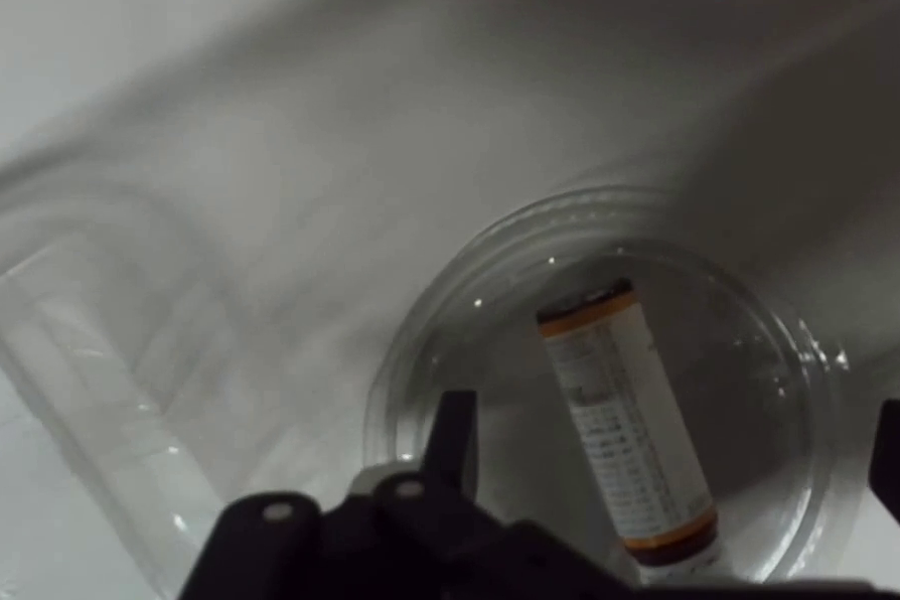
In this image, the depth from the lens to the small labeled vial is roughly 0.164 m.
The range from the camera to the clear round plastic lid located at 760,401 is 0.192 m.
